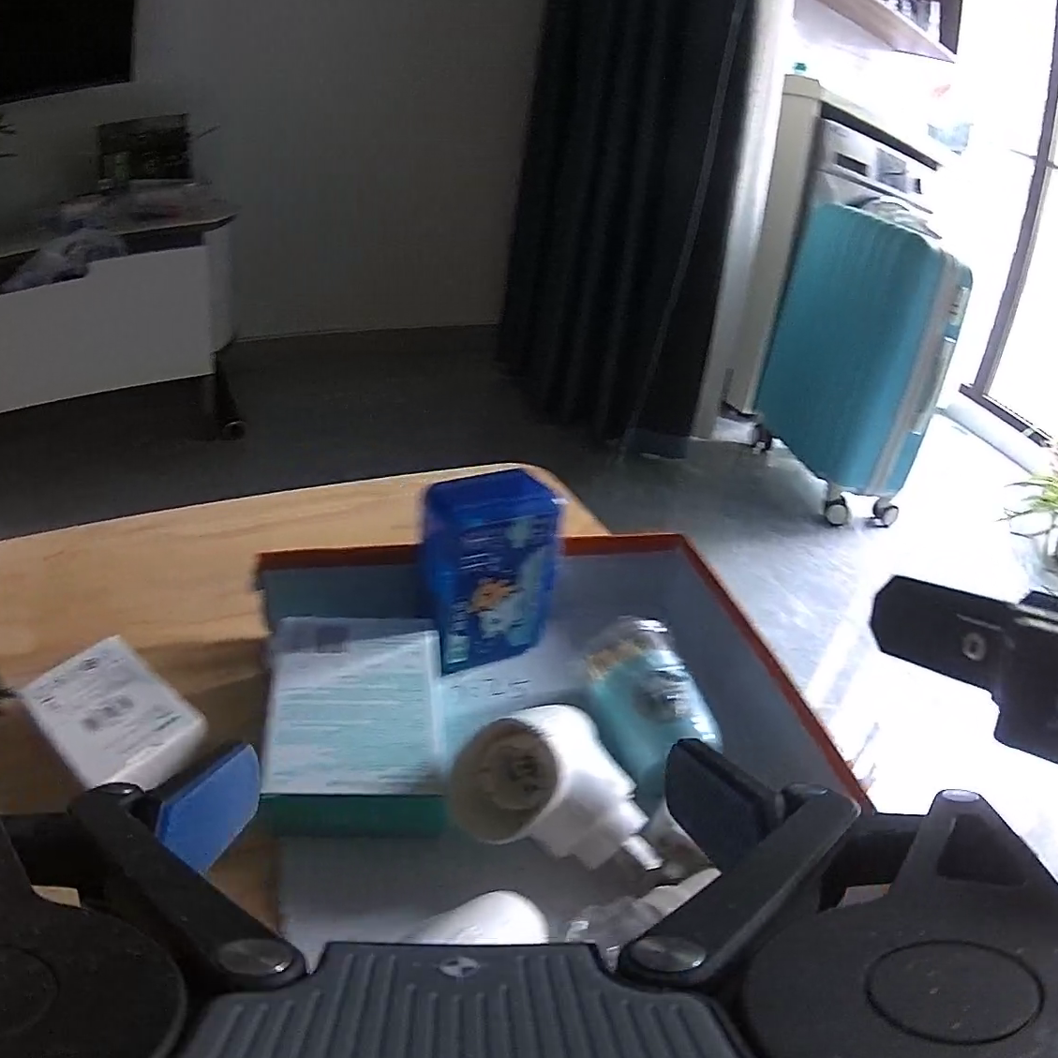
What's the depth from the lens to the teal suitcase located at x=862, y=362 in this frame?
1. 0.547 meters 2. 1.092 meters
2
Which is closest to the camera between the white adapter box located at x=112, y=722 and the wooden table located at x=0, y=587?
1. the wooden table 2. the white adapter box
2
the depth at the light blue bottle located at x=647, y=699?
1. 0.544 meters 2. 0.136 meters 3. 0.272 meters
3
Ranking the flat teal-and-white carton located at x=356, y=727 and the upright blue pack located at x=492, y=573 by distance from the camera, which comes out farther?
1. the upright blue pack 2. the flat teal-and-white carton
1
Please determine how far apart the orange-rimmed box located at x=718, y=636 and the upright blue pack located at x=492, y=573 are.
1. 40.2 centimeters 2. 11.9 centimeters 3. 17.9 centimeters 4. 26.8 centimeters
2
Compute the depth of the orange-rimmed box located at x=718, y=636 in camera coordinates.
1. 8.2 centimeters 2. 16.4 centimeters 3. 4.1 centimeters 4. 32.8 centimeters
4
